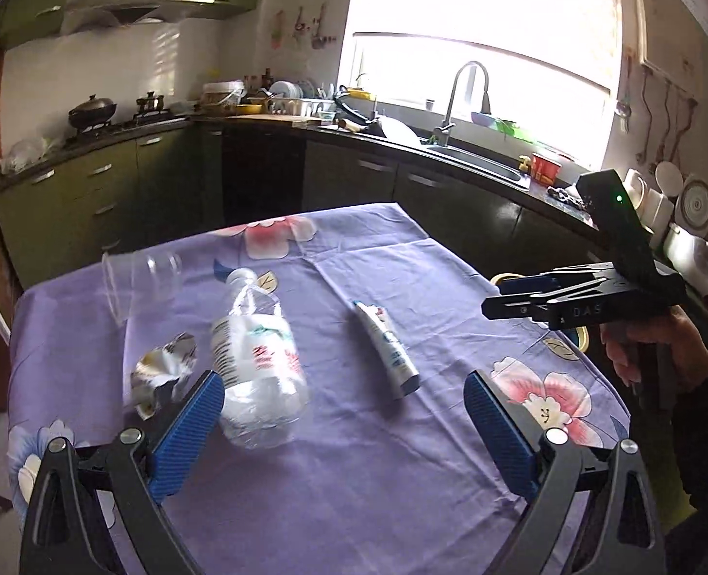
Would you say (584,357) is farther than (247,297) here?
Yes

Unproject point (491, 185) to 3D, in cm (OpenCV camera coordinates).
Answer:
(40.0, -29.6, 76.5)

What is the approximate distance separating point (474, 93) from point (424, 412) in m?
1.498

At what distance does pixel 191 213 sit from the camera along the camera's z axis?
1.658m

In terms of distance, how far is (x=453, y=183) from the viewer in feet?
2.722

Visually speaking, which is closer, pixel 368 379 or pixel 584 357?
pixel 368 379

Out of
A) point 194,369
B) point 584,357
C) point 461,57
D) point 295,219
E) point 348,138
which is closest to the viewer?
point 194,369

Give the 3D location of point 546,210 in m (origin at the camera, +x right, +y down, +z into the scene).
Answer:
(0.542, -0.218, 0.697)

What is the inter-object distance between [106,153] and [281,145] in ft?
3.149

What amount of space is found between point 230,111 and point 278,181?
60.2cm

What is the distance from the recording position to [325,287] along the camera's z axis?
14.17 inches

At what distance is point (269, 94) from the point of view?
4.400 ft

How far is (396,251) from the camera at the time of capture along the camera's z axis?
1.513 ft

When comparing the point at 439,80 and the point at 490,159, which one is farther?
the point at 439,80

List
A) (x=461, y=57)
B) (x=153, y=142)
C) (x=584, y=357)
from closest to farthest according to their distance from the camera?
(x=584, y=357), (x=461, y=57), (x=153, y=142)

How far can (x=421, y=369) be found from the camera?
27.7 cm

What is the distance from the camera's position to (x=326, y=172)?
3.535ft

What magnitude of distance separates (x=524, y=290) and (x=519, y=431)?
22.9 centimetres

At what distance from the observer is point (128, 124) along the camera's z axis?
1166 mm

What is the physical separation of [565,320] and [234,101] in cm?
177.7

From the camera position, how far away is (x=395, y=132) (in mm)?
1067

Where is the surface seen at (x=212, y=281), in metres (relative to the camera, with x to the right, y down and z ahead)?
(-0.171, -0.008, 0.334)

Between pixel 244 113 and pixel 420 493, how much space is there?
1670 mm
